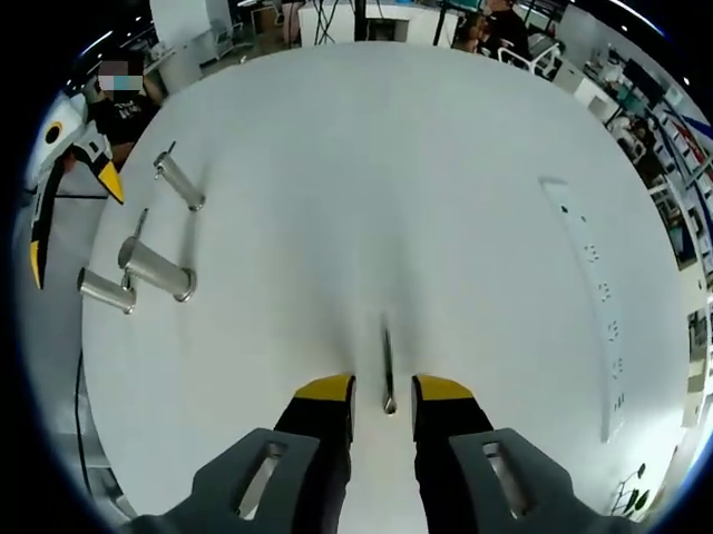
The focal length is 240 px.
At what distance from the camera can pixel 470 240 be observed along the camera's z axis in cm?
16.5

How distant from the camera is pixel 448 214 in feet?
0.563

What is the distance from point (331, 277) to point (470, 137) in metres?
0.209

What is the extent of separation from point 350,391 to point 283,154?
199mm

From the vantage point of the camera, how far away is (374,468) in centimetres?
11.0

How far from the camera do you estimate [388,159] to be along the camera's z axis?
0.187m

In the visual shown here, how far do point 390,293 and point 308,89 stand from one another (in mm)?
281

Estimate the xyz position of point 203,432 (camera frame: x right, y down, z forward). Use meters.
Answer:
(-0.120, 0.115, 0.107)

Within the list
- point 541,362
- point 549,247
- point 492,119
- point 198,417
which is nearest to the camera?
point 198,417

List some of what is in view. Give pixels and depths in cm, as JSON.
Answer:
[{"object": "loose cotter pin", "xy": [387, 361], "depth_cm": 13.5}]

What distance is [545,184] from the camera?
0.647ft

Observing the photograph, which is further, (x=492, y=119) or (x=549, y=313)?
(x=492, y=119)

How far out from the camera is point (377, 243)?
16.0 centimetres

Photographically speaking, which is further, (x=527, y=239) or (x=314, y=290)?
(x=527, y=239)

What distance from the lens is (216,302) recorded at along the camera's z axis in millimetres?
140

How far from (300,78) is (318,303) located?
1.072ft

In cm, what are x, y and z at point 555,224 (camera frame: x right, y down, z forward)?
(18.3, -4.8, 17.9)

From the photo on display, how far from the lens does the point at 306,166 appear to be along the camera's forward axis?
18.1 cm
